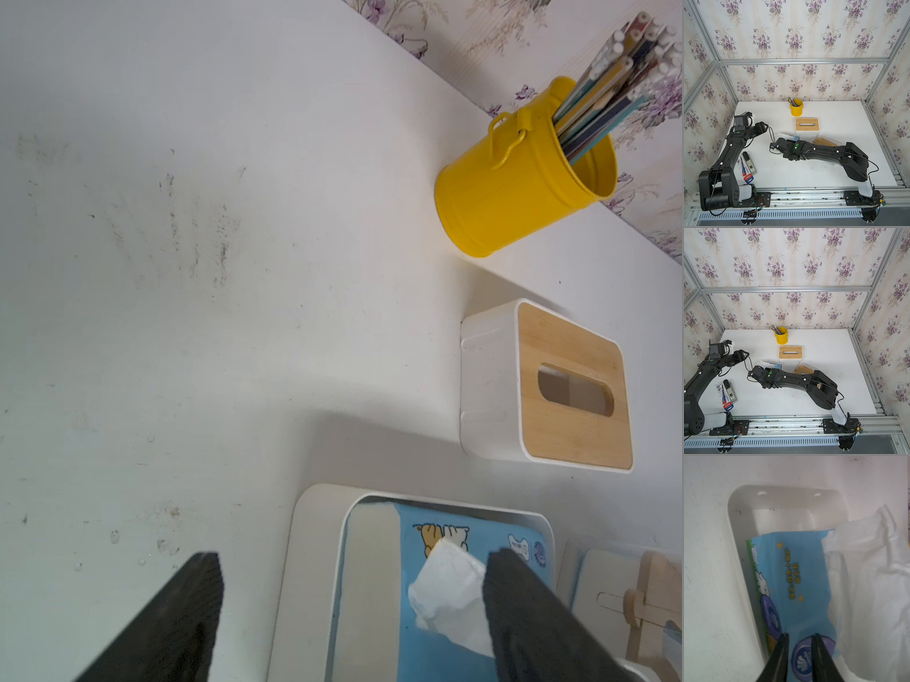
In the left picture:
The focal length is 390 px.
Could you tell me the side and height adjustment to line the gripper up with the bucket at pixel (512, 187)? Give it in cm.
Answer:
12.3 centimeters right and 5.3 centimeters up should do it.
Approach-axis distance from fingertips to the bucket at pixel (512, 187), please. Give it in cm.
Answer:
26.5 centimeters or so.
